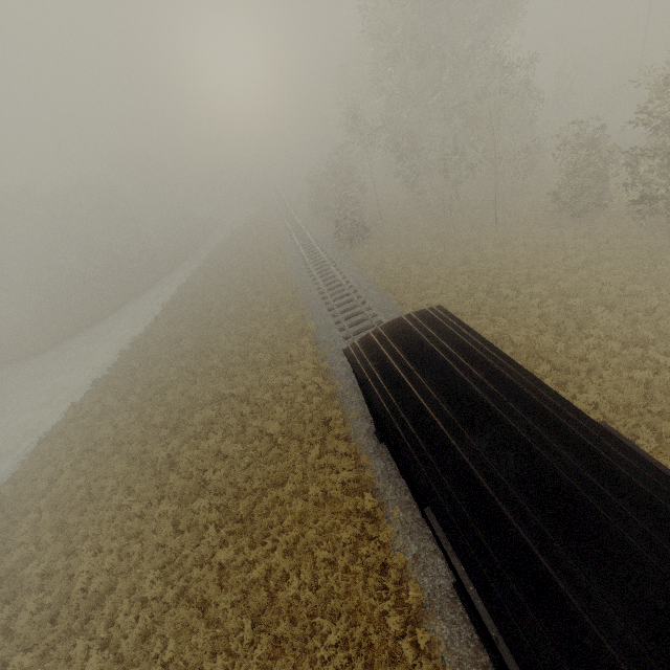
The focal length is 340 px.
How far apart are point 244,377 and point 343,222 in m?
18.4

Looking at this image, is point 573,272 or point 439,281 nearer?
point 573,272

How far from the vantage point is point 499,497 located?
554 centimetres

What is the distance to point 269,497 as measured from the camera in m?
13.3

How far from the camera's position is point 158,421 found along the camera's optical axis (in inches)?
771

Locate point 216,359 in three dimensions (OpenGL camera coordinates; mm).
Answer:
(-8230, -1704, -23203)

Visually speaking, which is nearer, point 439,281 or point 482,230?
point 439,281

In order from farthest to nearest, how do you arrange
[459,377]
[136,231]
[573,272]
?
1. [136,231]
2. [573,272]
3. [459,377]

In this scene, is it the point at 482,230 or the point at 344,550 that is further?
the point at 482,230

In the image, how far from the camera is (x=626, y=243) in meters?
18.5

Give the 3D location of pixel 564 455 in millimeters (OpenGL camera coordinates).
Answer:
(3917, -2061, -5711)

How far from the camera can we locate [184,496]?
14711 mm

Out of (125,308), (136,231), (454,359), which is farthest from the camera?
(136,231)

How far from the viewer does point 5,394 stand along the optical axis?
1307 inches

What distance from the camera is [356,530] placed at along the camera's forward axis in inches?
436

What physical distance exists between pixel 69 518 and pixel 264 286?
2168 cm

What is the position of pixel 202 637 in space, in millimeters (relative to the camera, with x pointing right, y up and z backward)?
(-4033, -9199, -10203)

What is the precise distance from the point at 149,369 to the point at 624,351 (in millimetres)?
28898

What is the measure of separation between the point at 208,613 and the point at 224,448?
20.5ft

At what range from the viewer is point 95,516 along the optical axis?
611 inches
